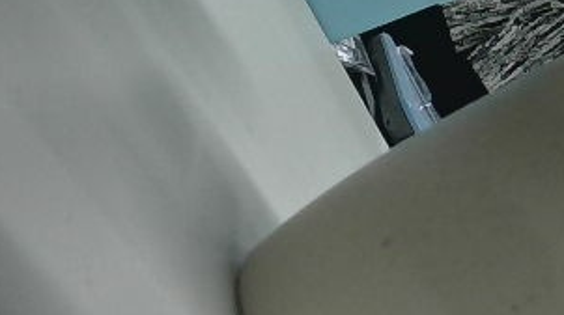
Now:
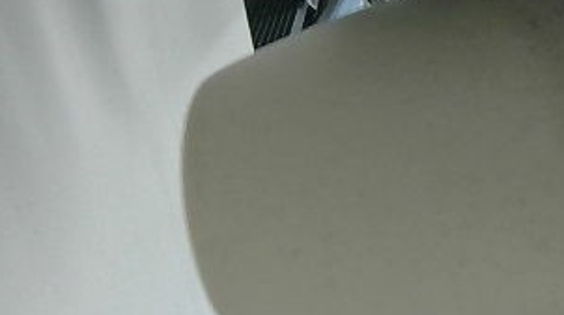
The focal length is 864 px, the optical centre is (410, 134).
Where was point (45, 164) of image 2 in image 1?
out of view
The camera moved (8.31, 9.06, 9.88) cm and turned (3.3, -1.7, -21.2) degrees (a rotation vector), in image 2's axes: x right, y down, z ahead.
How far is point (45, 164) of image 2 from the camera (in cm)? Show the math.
Match in image 1: out of view, so can't triangulate
Estimated depth: about 26.2 cm
